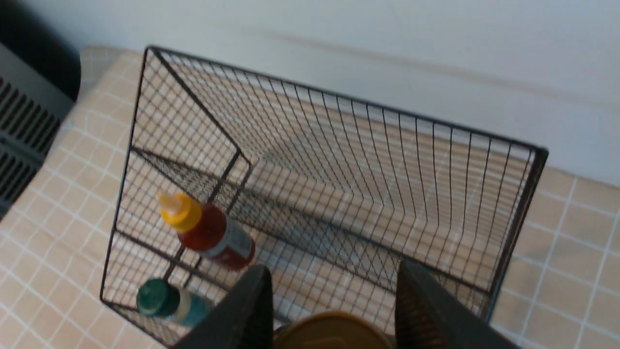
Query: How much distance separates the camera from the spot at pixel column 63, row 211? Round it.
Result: 72 centimetres
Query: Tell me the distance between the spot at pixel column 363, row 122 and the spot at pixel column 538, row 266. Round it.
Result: 29 centimetres
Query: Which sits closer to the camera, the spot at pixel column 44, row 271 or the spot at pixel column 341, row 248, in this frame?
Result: the spot at pixel column 341, row 248
